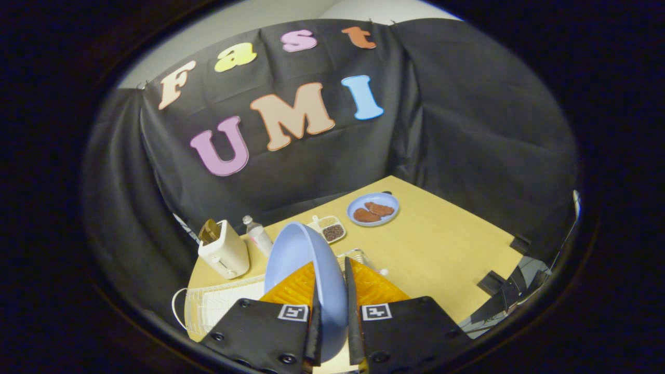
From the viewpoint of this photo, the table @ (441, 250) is 38.1 cm away.
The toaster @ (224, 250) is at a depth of 42.8 cm.
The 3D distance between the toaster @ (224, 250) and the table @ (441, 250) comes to 65.1 cm.
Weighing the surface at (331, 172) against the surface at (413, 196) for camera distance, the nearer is the surface at (413, 196).
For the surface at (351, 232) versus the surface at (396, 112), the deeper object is the surface at (396, 112).
